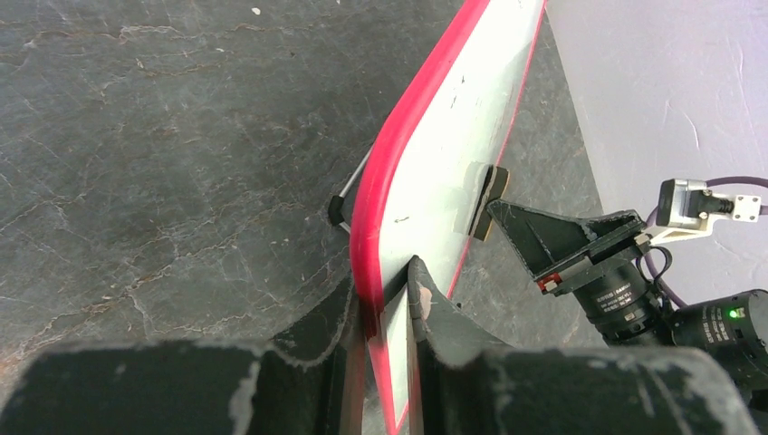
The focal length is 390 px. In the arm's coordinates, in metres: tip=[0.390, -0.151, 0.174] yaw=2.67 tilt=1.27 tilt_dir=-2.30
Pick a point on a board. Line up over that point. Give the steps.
Board: pixel (408, 183)
Where the gripper would land: (238, 299)
Offset right in the image ≈ -0.018 m (measured in the arm's xy plane; from this camera angle, the point appears right of the landing spot)
Offset up in the image ≈ 0.019 m
Image right, in the arm's axes = (cos(yaw), sin(yaw)) = (cos(2.67), sin(2.67)) = (-0.891, 0.454)
Image up, in the arm's axes = (-sin(yaw), cos(yaw)) = (-0.454, -0.891)
Move = offset right * image right + offset up * image up = -0.018 * (-0.891, 0.454) + 0.019 * (-0.454, -0.891) = (0.007, -0.025) m
Target = tip + move = (0.390, -0.151) + (0.007, -0.025) = (0.397, -0.176) m
Distance to move = sqrt(0.007^2 + (-0.025)^2) = 0.026 m
Lined up before moving (within 0.02 m)? 0.026 >= 0.02, so no
